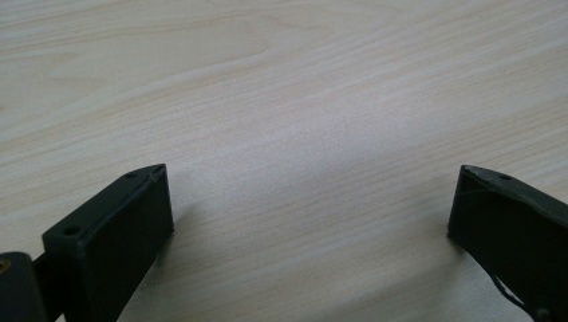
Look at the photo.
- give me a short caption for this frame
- Open black gripper over a wood-grain surface
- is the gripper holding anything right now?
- No, nothing is between the jaws.
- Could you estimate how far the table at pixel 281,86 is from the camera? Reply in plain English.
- Maybe 5.0 in.
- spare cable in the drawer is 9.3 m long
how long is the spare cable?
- 9.3 m
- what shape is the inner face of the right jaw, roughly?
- flat, roughly rectangular
